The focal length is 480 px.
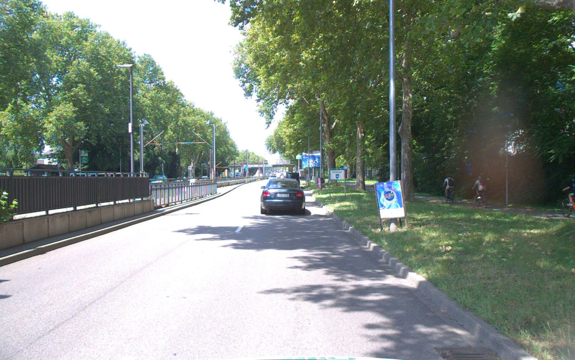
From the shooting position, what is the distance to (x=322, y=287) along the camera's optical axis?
6.60 meters

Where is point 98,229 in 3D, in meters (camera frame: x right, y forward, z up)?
(-4.78, 11.90, -1.22)

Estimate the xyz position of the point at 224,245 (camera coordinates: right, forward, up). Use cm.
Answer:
(-144, 1035, -139)

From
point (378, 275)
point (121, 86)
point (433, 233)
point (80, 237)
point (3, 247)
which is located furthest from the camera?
point (121, 86)

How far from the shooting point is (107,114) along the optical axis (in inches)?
2926

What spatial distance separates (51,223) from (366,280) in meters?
7.23

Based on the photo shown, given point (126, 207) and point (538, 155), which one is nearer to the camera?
point (126, 207)

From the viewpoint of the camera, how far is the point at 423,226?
11313 millimetres

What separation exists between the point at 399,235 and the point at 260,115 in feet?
144

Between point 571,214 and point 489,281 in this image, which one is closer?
point 489,281

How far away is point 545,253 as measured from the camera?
286 inches

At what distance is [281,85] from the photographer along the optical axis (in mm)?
48773

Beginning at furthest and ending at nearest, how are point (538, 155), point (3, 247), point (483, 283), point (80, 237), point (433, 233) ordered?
point (538, 155), point (80, 237), point (433, 233), point (3, 247), point (483, 283)

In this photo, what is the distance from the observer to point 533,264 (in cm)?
654

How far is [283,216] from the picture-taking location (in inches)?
711

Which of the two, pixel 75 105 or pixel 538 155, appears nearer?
pixel 538 155

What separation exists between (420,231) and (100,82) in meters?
67.3

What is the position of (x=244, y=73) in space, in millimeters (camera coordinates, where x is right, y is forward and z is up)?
(-5493, 55516, 11319)

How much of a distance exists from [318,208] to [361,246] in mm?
11827

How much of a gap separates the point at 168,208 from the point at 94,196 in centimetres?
601

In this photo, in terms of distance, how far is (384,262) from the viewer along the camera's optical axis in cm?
858

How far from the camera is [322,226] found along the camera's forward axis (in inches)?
580

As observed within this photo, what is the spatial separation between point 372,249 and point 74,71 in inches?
2358
